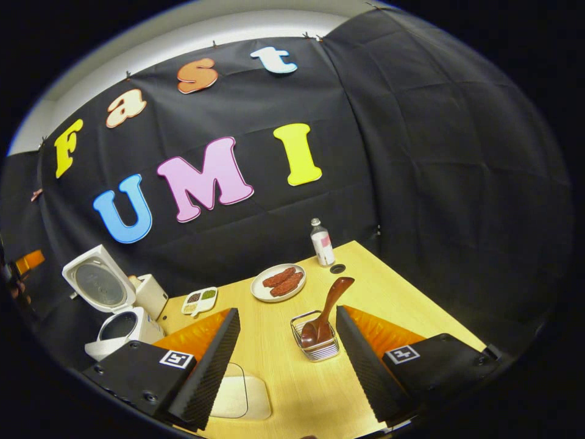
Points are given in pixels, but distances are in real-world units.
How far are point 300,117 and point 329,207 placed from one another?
0.493 m

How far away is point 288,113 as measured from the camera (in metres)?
0.758

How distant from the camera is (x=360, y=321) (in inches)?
4.19

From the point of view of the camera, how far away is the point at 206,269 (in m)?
0.809

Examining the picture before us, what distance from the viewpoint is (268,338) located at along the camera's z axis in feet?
1.345

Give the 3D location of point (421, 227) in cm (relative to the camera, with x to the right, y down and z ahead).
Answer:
(58.5, 3.8, 74.7)

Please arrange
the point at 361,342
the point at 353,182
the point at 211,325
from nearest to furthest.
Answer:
the point at 361,342 → the point at 211,325 → the point at 353,182

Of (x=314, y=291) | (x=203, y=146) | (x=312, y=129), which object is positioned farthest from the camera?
(x=312, y=129)

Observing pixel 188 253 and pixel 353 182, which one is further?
pixel 353 182

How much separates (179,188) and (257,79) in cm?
67.8

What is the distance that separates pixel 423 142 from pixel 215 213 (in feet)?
3.077

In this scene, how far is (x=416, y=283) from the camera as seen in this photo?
815 millimetres

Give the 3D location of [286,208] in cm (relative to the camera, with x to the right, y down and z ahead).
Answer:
(-2.5, -5.2, 84.2)

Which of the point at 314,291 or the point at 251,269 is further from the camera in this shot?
the point at 251,269

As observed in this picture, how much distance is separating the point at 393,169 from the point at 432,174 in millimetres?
202

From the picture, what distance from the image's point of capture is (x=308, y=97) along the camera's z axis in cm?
76.7

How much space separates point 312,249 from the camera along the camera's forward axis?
0.911 m

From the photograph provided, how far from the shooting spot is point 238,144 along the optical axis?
733 millimetres

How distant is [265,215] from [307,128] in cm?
48.1

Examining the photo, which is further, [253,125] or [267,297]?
[253,125]

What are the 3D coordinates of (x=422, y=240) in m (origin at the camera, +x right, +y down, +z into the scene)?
(0.603, 0.106, 0.755)

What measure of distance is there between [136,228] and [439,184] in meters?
1.311

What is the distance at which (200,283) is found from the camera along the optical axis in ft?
2.667
